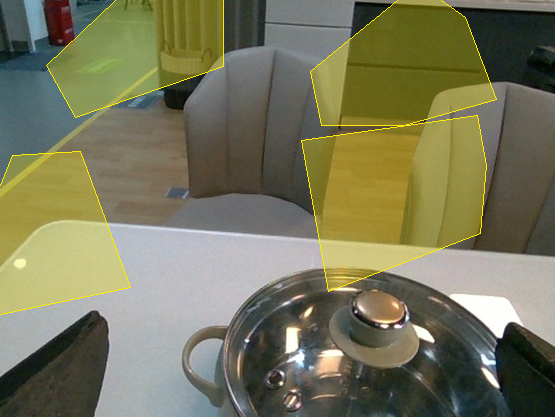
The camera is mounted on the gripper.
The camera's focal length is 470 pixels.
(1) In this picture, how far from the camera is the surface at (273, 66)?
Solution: The surface at (273, 66) sits about 1510mm away.
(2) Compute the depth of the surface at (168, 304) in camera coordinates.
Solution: Roughly 656mm from the viewpoint.
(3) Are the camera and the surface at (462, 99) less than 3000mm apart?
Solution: yes
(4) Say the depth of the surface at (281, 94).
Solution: Somewhere near 1507mm.
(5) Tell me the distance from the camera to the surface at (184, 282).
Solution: It's 702mm away.
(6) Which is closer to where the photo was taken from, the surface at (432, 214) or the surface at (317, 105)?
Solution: It looks like the surface at (432, 214) is nearer.
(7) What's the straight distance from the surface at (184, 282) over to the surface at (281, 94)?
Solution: About 944mm apart.
